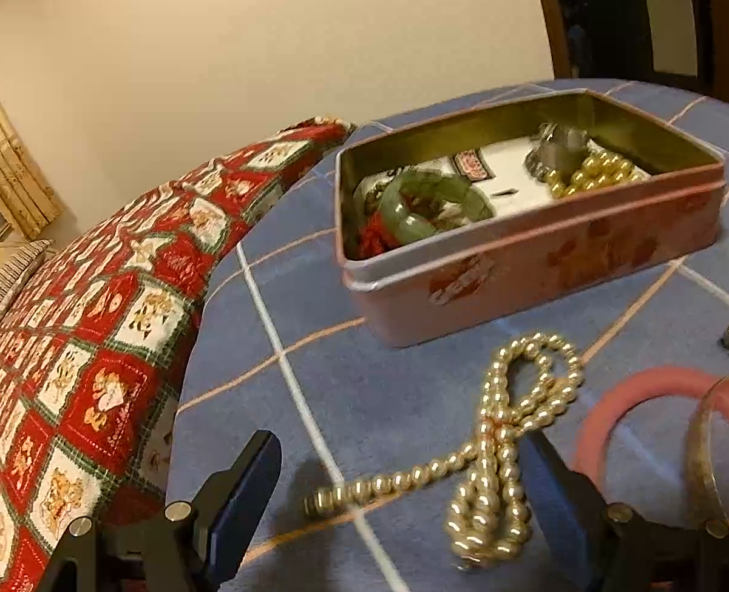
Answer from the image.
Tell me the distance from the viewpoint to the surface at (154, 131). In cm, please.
163.4 centimetres
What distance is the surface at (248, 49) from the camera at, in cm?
125.3 centimetres
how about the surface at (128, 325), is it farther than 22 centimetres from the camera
yes
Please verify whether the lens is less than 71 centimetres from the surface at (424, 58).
no
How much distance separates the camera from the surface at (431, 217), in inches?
8.5 inches
